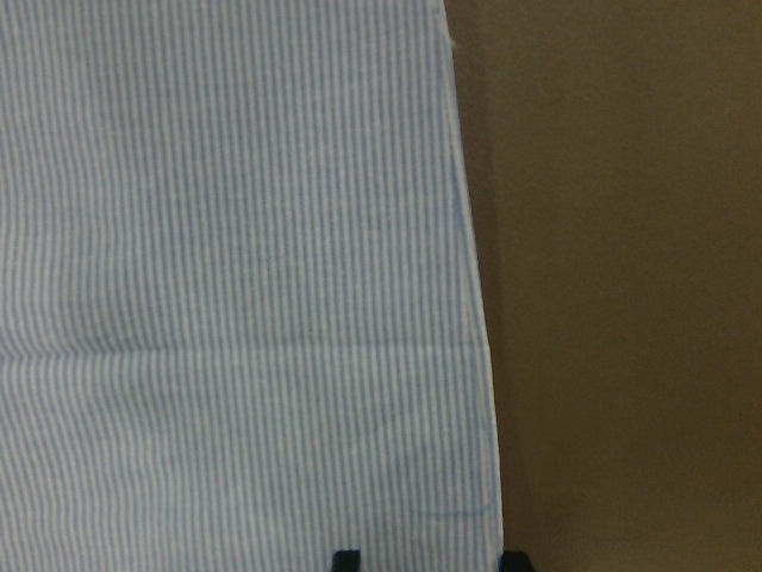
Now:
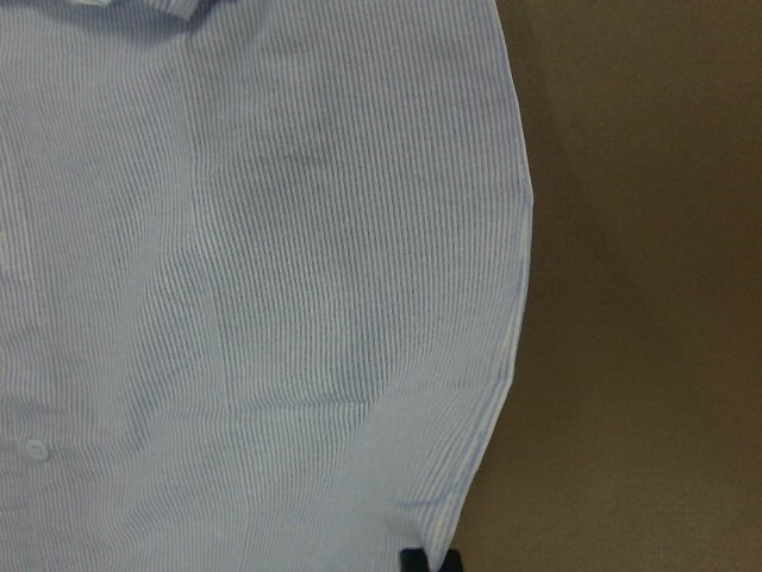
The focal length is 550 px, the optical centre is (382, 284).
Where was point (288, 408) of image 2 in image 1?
[16, 365]
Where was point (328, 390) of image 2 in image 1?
[86, 337]
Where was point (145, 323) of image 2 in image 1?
out of view
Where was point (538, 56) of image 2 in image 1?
out of view
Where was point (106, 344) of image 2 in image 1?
out of view
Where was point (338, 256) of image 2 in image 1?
[113, 109]
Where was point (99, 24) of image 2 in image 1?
out of view
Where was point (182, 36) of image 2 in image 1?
out of view
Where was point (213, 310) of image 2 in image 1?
out of view
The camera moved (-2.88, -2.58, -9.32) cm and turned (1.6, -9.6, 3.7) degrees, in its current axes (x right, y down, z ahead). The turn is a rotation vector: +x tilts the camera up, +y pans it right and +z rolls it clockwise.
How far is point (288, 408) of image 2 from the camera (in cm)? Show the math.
Same point in image 1: (16, 365)
Lens distortion: small
Without the rotation = (16, 365) rotated by (-1.6, 9.6, -3.7) degrees = (141, 392)
Parallax in x = 141 - 288 = -147 px
Pixels from centre = 141 - 382 = -241 px
Depth = (focal length × move right - pixels from centre × move ahead) / parallax = (550 × (-2.88) - (-241) × (-9.32)) / (-147) = (-1584 - 2246.12) / (-147) = -3830.12 / (-147) = 26.1 cm
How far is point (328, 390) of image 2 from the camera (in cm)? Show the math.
Same point in image 1: (86, 337)
Lens distortion: small
Without the rotation = (86, 337) rotated by (-1.6, 9.6, -3.7) degrees = (199, 363)
Parallax in x = 199 - 328 = -129 px
Pixels from centre = 199 - 382 = -183 px
Depth = (focal length × move right - pixels from centre × move ahead) / parallax = (550 × (-2.88) - (-183) × (-9.32)) / (-129) = (-1584 - 1705.56) / (-129) = -3289.56 / (-129) = 25.5 cm
